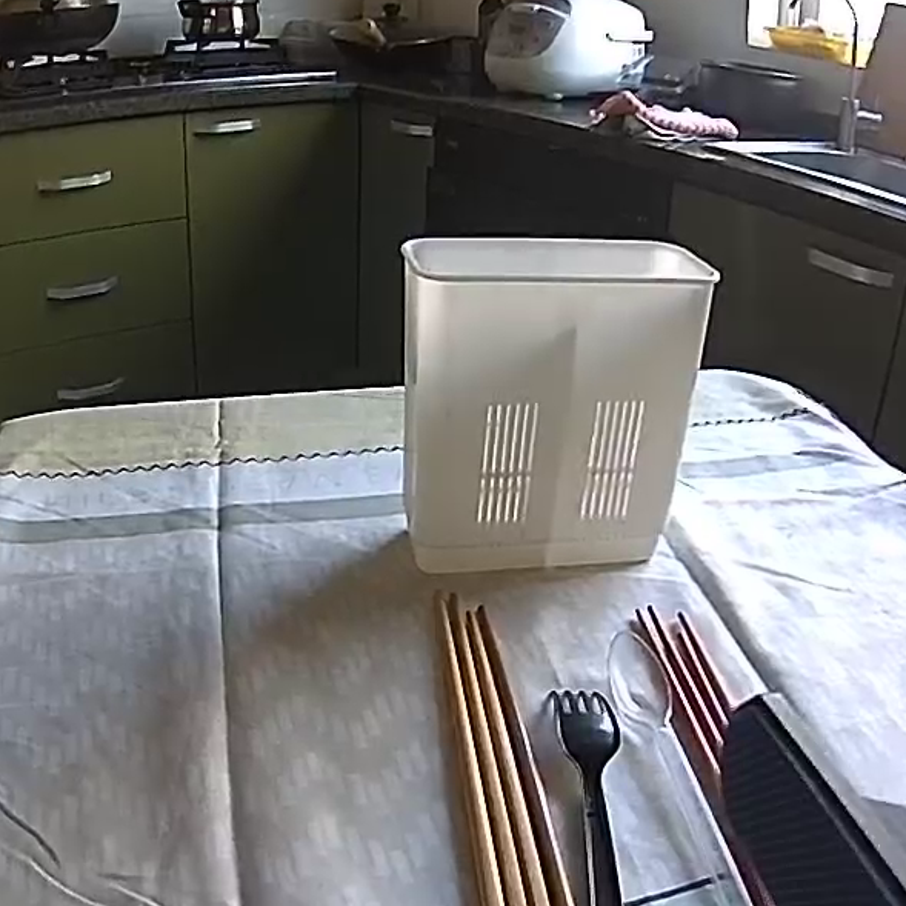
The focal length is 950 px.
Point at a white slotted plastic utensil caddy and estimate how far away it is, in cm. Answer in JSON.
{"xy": [557, 422], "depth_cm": 43.2}
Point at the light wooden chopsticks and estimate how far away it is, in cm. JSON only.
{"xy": [511, 837], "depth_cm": 31.8}
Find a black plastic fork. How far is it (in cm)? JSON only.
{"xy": [599, 845], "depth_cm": 31.0}
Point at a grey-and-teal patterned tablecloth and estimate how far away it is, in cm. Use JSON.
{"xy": [103, 745], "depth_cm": 36.5}
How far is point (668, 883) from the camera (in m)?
0.296
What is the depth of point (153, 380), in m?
1.998
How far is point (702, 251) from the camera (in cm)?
122.2
